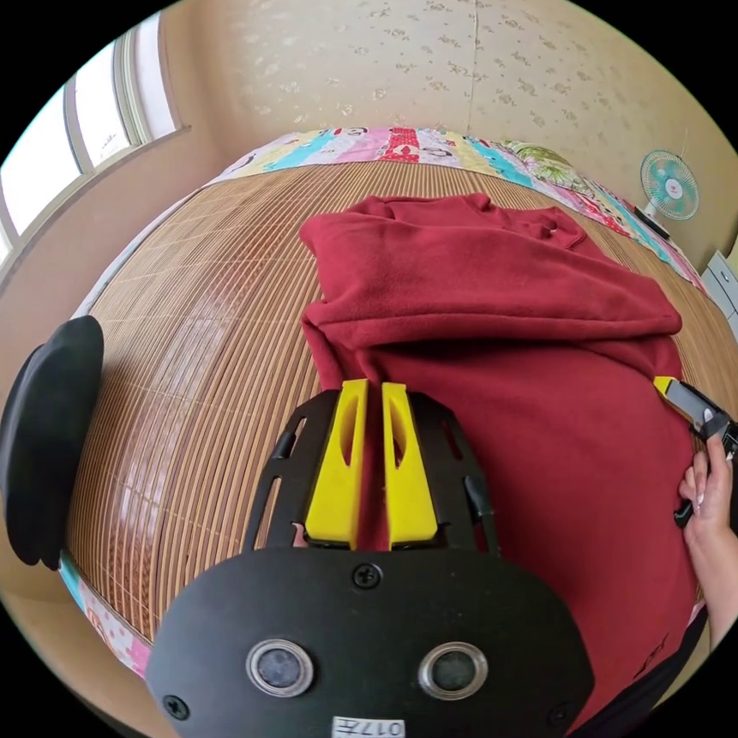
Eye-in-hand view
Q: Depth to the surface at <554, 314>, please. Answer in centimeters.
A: 16.9 centimeters.
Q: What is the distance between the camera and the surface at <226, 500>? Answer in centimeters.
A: 14.3 centimeters.
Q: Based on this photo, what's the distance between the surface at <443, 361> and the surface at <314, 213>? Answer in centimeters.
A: 33.1 centimeters.
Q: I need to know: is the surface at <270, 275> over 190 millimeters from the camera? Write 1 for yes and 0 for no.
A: 1
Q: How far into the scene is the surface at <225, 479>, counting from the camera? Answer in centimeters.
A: 15.2 centimeters.
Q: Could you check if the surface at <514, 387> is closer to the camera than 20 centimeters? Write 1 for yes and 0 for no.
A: 1
